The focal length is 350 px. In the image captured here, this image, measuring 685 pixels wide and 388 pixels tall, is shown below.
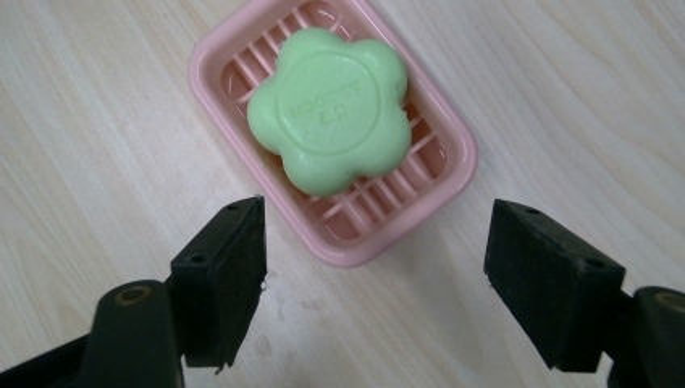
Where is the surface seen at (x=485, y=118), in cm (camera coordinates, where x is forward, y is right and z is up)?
(17.6, 7.2, 3.8)

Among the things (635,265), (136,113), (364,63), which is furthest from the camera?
(136,113)

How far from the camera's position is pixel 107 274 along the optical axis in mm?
189

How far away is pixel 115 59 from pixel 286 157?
0.438 feet

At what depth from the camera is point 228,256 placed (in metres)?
0.07

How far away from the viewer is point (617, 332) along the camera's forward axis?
6.5 centimetres

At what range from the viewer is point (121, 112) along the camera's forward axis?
191 millimetres

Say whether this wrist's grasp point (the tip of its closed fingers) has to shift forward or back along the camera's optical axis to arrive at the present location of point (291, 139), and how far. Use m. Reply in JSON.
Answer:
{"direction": "forward", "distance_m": 0.019}

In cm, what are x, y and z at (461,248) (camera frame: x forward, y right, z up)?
(17.6, 6.0, -2.7)

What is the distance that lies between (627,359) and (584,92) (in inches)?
6.02

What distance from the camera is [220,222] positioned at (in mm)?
82

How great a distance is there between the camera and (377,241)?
148 millimetres

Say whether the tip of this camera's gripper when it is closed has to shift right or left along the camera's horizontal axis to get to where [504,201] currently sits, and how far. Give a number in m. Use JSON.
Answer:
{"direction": "right", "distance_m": 0.035}

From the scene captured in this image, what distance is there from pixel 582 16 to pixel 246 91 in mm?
169

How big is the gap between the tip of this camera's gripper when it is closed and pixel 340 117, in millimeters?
40

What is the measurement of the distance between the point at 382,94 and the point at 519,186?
0.09 metres

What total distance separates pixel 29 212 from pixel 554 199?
0.914 ft

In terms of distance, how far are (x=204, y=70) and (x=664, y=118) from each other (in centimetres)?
21.8

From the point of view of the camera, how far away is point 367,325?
17.8 cm

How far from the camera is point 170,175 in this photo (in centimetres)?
18.8

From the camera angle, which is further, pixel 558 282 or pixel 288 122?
pixel 288 122

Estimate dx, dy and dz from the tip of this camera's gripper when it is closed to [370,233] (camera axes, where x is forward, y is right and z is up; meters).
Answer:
(0.040, 0.004, -0.011)

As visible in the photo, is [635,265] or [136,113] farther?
[136,113]

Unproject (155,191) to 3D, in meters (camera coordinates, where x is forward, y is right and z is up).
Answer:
(0.188, -0.100, 0.001)

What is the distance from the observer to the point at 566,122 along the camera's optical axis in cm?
17.3

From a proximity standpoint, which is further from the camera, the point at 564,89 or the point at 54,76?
the point at 54,76

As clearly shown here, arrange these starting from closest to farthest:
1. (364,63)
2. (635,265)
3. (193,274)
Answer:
1. (193,274)
2. (364,63)
3. (635,265)
